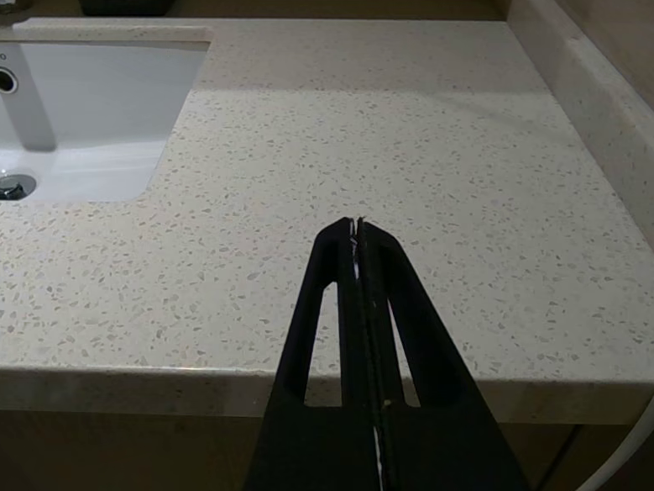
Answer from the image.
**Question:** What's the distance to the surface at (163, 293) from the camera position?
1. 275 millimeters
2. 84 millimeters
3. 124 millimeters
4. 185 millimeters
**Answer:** 1. 275 millimeters

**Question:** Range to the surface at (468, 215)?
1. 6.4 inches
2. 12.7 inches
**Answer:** 2. 12.7 inches

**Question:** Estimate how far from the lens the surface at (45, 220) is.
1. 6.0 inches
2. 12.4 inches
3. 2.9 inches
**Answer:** 2. 12.4 inches

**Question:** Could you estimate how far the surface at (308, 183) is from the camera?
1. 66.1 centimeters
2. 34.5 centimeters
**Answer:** 2. 34.5 centimeters

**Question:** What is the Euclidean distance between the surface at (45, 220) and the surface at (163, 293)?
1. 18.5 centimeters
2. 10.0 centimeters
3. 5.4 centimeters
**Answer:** 2. 10.0 centimeters

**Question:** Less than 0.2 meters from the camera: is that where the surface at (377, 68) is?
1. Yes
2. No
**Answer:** 2. No

